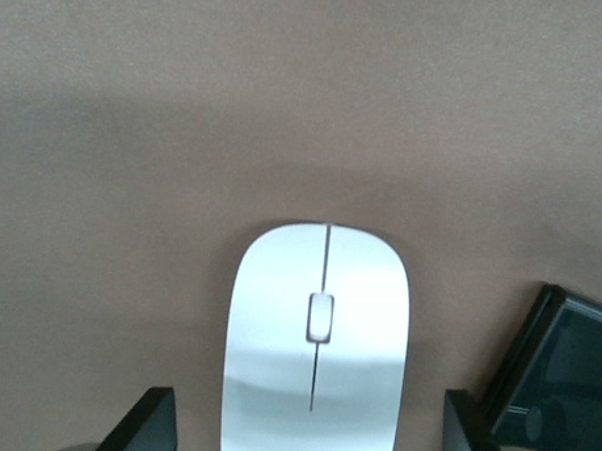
What is the two-direction offset between the gripper axis and the mouse at pixel (315, 367)? Give it in centimeters.
=> Right 0.3 cm; up 2.3 cm
Estimate the distance from the camera to the mouse at pixel (315, 367). Give it in centimeters.
=> Approx. 15.3 cm
